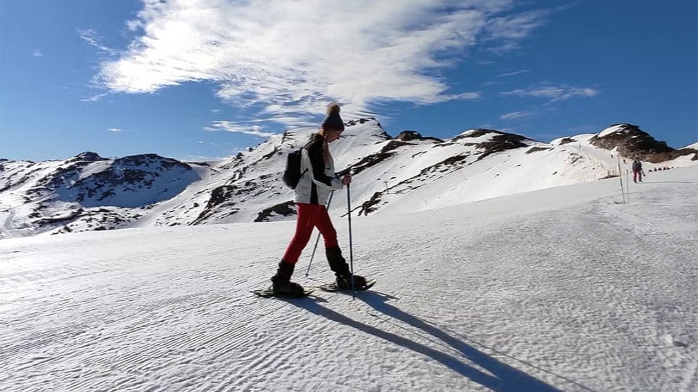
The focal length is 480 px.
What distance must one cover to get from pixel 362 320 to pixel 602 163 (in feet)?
137

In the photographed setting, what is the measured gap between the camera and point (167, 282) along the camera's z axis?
5914 millimetres

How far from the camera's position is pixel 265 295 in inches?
199

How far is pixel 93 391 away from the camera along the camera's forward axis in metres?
3.02

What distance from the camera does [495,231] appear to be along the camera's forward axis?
28.9 feet

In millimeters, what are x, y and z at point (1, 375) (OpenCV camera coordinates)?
(-2367, 1225, 3260)

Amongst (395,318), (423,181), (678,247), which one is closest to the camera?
(395,318)

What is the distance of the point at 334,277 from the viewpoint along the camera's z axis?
19.9 feet

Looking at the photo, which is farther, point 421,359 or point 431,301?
point 431,301

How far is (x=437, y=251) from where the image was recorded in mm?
7266

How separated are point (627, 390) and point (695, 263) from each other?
13.7 ft

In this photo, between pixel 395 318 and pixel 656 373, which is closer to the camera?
pixel 656 373

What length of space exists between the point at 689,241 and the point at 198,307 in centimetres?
752

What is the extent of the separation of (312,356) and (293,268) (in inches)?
66.1

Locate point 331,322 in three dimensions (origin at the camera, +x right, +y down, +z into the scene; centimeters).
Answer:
(-16, 111, 422)

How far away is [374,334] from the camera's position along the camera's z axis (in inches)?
154

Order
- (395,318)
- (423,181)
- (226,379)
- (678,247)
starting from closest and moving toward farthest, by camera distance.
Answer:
(226,379)
(395,318)
(678,247)
(423,181)

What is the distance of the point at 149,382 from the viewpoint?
3102mm

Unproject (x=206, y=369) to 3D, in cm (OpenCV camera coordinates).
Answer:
(-98, 119, 328)

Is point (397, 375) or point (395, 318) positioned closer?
point (397, 375)

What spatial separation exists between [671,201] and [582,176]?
25.6 metres

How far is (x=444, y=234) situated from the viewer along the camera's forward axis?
29.4ft

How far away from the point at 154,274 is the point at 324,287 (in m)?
2.64
